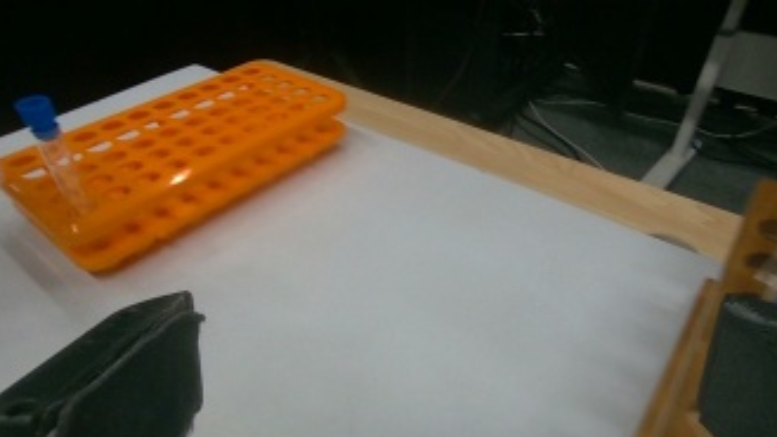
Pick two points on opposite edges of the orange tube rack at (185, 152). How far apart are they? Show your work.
Physical size ~ 23.7 cm
Opposite edges: (34, 222), (343, 103)
Apparent size = sqrt((343 - 34)**2 + (222 - 103)**2) = 331 px
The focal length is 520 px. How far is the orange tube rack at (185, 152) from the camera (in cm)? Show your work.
Distance = focal length * physical size / apparent size = 520 * 23.7 / 331 = 37.2 cm
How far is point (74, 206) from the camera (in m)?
0.311
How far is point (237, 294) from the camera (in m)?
0.327
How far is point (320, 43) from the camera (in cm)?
154.6
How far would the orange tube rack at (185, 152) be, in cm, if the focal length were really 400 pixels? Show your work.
Distance = focal length * physical size / apparent size = 400 * 23.7 / 331 = 28.6 cm
